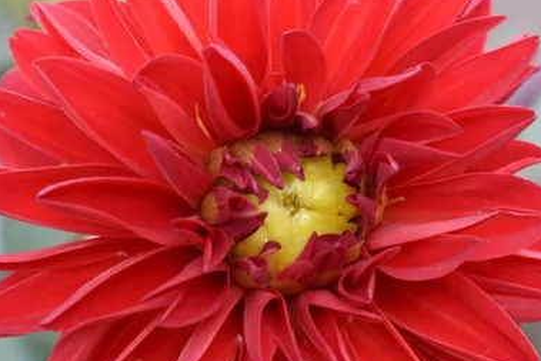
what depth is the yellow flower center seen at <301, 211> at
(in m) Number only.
0.213

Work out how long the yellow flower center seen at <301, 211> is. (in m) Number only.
0.021

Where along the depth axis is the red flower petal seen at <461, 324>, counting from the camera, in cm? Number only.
20.3

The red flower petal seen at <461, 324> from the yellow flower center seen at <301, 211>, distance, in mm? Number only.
30

